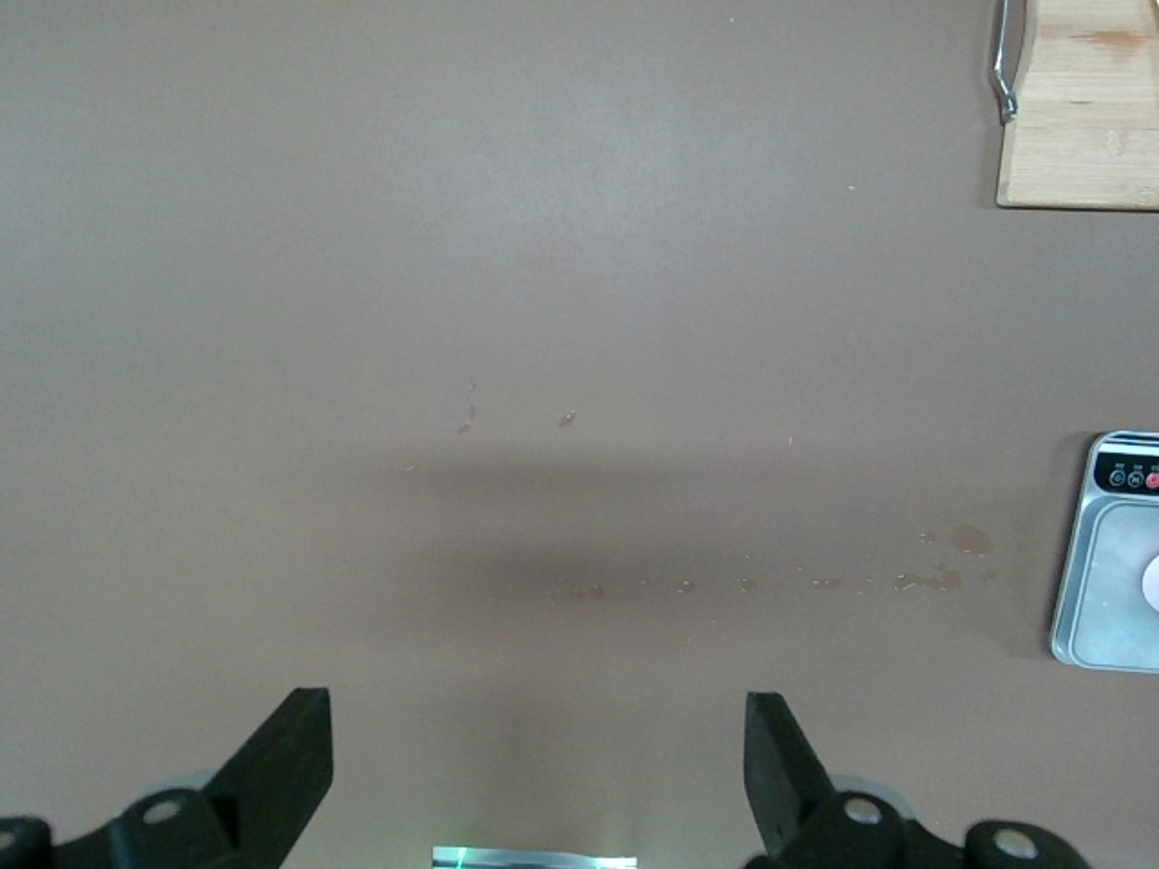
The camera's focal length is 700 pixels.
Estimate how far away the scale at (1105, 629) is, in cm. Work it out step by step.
Real span ≈ 19.7 cm
Edges: (1105, 435), (1105, 668)
Apparent span = 668 − 435 = 233 px
Depth = focal length × real span ÷ apparent span = 700 × 19.7 ÷ 233 = 59.2 cm
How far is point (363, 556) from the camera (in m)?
0.61
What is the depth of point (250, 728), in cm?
64.9
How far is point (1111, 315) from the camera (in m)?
0.55
